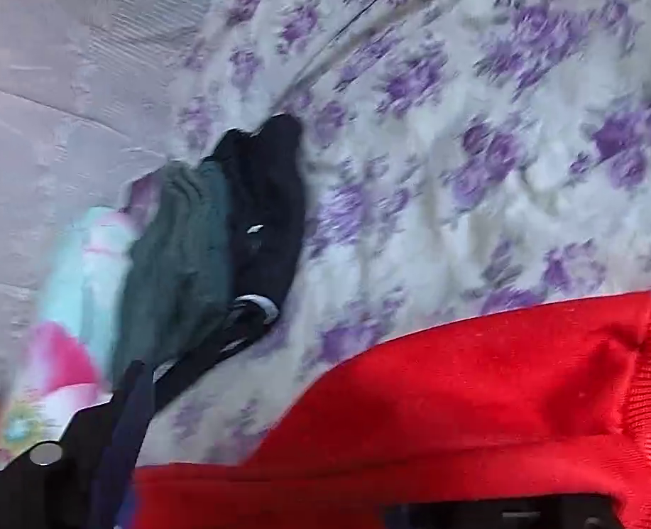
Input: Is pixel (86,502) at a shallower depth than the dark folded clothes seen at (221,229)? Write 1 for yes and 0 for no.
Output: 1
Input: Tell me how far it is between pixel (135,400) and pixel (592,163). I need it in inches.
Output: Measured in 3D, the distance from pixel (135,400) to pixel (592,163) is 6.1in.
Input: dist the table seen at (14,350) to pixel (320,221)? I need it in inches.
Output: I'd need a view that shows the table, and this one doesn't.
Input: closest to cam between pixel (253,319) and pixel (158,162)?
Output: Of pixel (253,319) and pixel (158,162), the camera is closer to pixel (253,319).
